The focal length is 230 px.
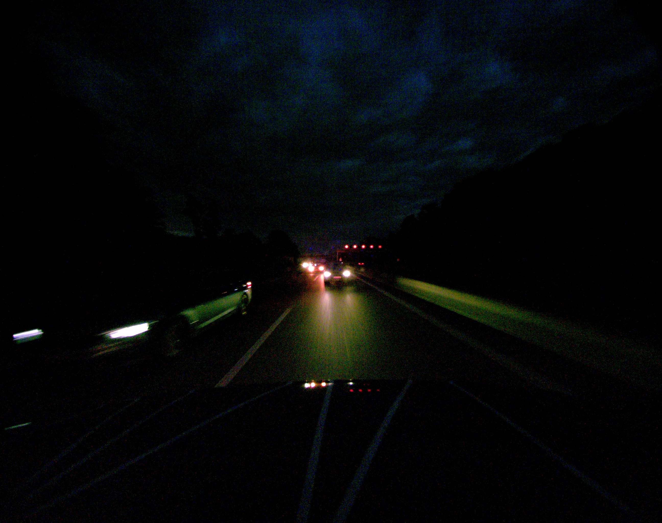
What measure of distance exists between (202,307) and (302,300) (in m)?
5.72

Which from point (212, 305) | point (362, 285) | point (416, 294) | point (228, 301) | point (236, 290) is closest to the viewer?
point (212, 305)

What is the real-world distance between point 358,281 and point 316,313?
11.3 metres

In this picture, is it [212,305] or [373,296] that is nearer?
[212,305]

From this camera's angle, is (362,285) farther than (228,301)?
Yes

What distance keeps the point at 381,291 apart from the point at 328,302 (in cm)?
410

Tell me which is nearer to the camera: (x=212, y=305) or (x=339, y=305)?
(x=212, y=305)

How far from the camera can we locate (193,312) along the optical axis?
437cm

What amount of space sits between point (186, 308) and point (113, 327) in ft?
3.37

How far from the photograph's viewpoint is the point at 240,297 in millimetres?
6506

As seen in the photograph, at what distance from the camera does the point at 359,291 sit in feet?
41.1

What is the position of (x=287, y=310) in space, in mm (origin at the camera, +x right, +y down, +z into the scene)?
(-1562, 1623, 8106)

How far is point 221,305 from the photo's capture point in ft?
17.7

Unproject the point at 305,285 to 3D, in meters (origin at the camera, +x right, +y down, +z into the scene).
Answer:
(-1.90, 1.52, 16.36)

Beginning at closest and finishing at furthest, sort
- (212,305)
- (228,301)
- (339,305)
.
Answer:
1. (212,305)
2. (228,301)
3. (339,305)

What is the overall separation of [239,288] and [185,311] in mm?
2515

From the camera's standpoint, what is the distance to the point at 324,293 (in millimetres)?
12226

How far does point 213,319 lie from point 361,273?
895 inches

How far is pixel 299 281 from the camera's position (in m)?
19.8

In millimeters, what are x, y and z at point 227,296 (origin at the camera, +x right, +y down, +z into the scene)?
(-2619, 817, 5790)

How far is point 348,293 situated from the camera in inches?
473

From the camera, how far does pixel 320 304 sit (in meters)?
9.02

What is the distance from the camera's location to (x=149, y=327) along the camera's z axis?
11.4 feet
